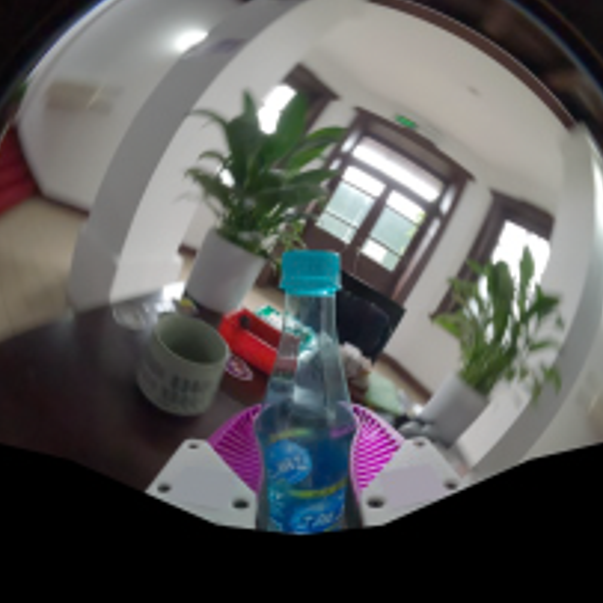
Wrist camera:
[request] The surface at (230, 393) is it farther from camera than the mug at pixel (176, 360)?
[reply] yes
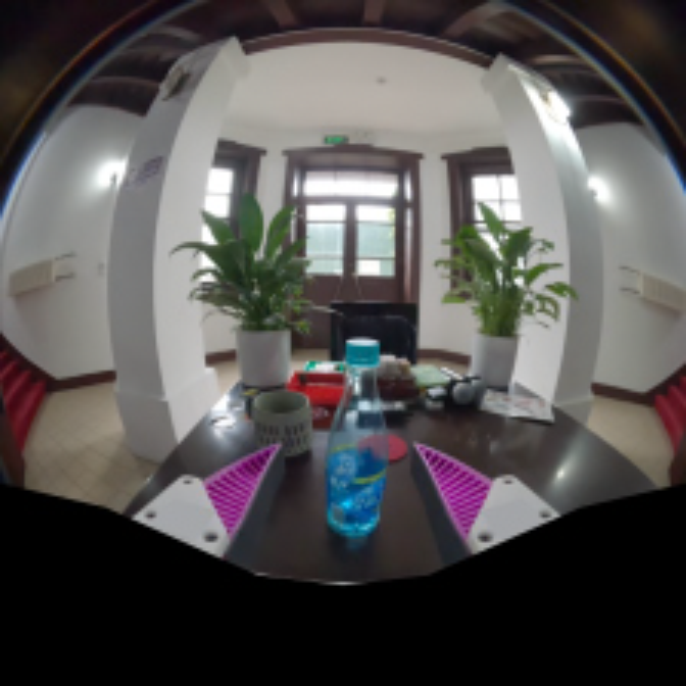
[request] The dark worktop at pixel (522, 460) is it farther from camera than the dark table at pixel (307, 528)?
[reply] yes
